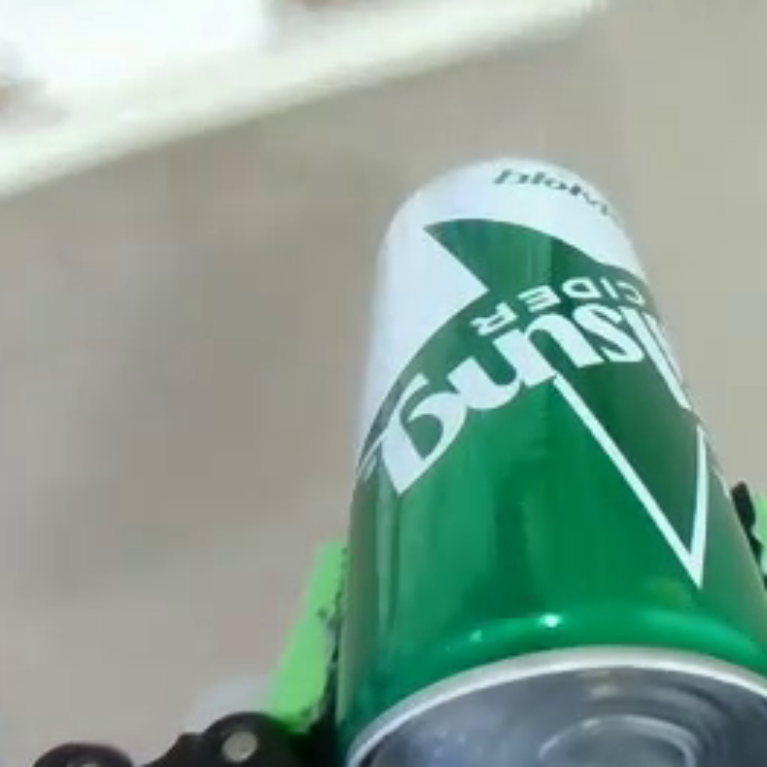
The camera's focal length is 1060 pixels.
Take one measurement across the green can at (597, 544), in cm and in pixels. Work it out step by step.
Actual span ≈ 4.6 cm
Edge pixels: (347, 572), (741, 529)
Apparent span = √((741 - 347)² + (572 - 529)²) = 396 px
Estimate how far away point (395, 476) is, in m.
0.127
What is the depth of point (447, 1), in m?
0.381
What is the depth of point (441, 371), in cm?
14.3
